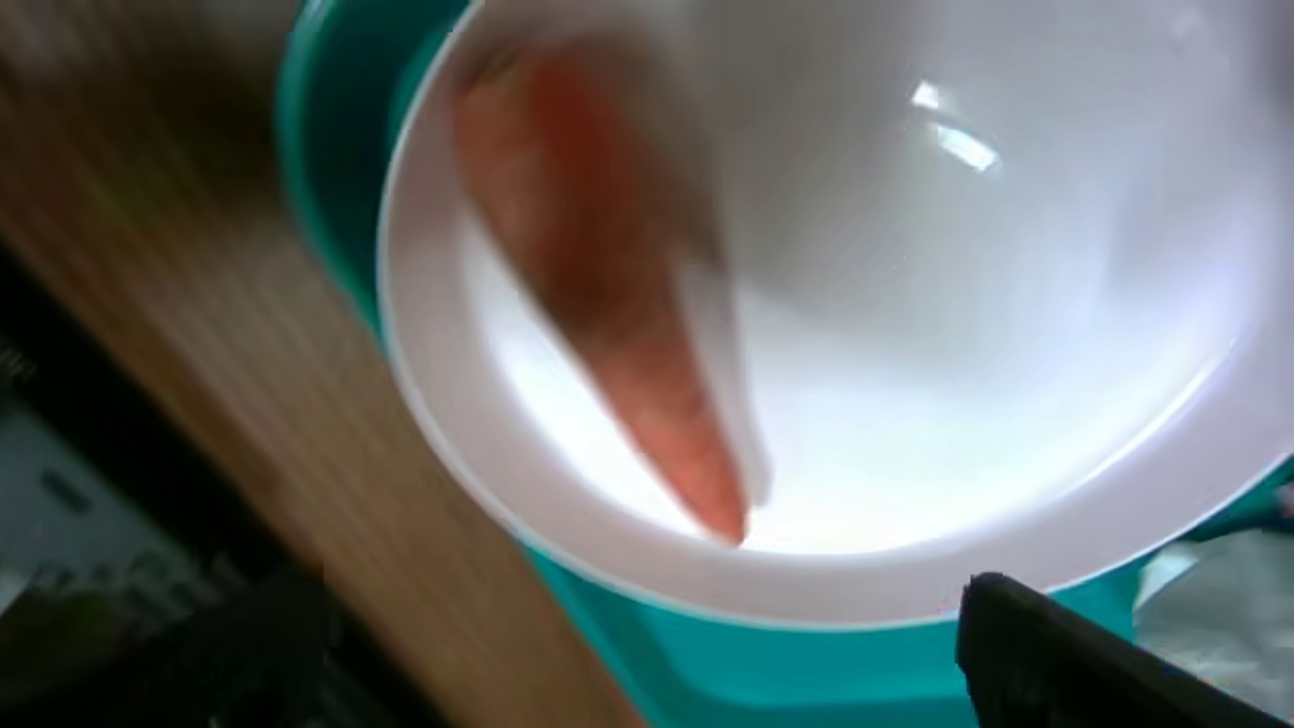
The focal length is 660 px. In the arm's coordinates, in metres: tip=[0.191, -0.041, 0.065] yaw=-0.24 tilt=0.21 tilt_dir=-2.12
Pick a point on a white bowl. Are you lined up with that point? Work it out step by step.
White bowl: pixel (995, 316)
Spot straight below the gripper: (663, 373)
Gap right in the picture ≈ 0.073 m
Gap up in the picture ≈ 0.006 m
Picture right, in the arm's axes = (cos(yaw), sin(yaw)) = (cos(-0.24), sin(-0.24)) = (0.971, -0.238)
Picture up, in the arm's axes = (-sin(yaw), cos(yaw)) = (0.238, 0.971)
Move = gap right × picture right + gap up × picture up = 0.073 × (0.971, -0.238) + 0.006 × (0.238, 0.971) = (0.072, -0.012) m
Target = tip + move = (0.191, -0.041) + (0.072, -0.012) = (0.263, -0.053) m
Distance to move = √(0.072² + (-0.012)²) = 0.073 m
Lined up (within 0.02 m)? 0.073 ≥ 0.02, so no
